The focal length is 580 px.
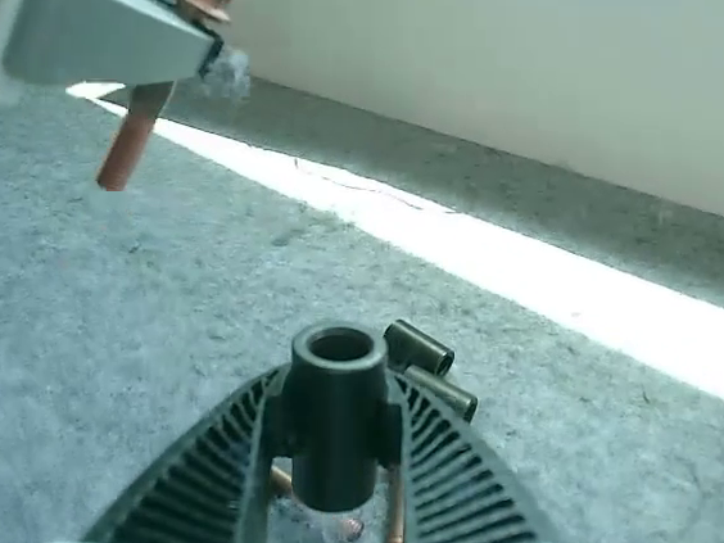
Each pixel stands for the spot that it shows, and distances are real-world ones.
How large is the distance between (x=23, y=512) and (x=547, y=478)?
0.212m

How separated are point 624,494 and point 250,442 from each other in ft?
0.644

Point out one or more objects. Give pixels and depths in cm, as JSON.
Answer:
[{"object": "carpet", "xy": [96, 338], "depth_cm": 30.9}, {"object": "black sleeve", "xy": [335, 434], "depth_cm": 11.5}]

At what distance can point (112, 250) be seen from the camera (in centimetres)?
37.6

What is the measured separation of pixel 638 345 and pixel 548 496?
11.4cm

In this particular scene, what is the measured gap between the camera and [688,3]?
37.8 cm

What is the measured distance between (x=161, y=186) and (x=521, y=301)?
282 millimetres

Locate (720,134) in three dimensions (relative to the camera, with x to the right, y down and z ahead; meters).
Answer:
(0.249, -0.095, 0.401)

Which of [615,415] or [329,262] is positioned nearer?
[615,415]

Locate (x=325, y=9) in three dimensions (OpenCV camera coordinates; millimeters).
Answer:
(-35, -253, 564)

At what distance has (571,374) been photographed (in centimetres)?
29.2

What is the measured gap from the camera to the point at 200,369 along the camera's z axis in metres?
0.292

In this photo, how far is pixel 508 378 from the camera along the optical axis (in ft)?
0.948

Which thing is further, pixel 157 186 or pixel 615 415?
pixel 157 186

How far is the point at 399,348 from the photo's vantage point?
0.291 metres

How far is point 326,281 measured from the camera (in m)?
0.351

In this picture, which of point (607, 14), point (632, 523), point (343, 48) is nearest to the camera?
point (632, 523)

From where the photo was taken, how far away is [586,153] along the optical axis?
467 mm
